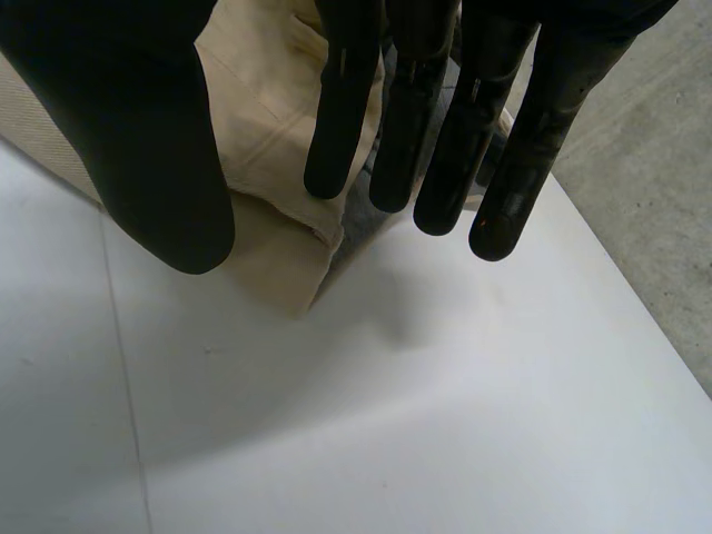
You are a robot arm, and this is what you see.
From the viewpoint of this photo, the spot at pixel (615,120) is 52 centimeters away.
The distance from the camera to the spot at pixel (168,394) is 11 centimeters.
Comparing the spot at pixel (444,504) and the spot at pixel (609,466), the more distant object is the spot at pixel (609,466).
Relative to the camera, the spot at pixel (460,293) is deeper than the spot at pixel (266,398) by 10 centimeters.
